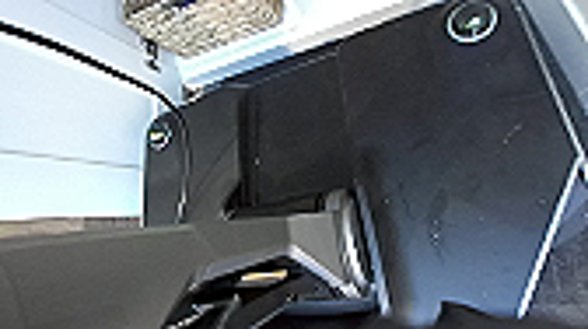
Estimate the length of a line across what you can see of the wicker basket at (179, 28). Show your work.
Actual size ≈ 29.1 cm
Opposite edges: (134, 28), (264, 28)
Apparent size = 264 − 134 = 130 px
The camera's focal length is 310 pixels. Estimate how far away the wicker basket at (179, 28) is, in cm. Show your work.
Distance = focal length × actual size / apparent size = 310 × 29.1 / 130 = 69.4 cm
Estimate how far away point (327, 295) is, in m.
0.340
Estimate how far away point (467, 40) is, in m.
0.381
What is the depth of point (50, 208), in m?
0.521
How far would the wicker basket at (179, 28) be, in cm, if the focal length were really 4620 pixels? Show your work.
Distance = focal length × actual size / apparent size = 4620 × 29.1 / 130 = 1034.2 cm
